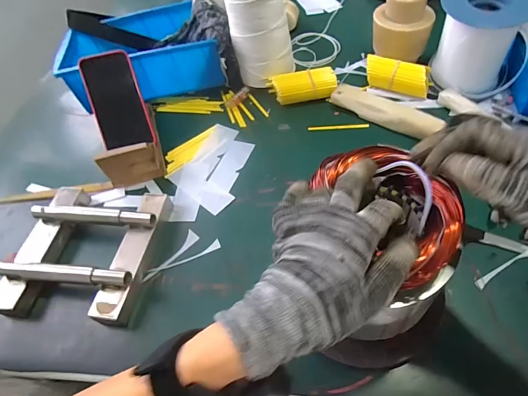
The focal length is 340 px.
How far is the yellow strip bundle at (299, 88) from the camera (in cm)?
62.8
